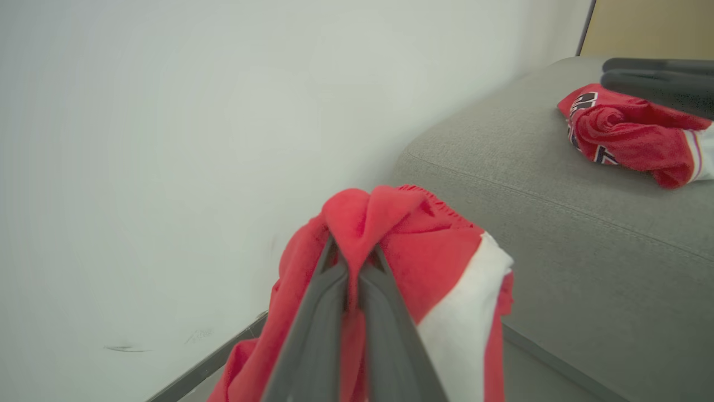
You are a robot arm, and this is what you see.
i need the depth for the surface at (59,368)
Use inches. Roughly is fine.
about 13 inches
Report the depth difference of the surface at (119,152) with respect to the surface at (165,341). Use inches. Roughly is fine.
about -5 inches
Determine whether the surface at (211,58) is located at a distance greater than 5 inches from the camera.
yes
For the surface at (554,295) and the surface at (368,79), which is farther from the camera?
the surface at (368,79)
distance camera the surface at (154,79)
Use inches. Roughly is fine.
about 11 inches
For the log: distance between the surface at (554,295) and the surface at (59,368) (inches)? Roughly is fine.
about 25 inches
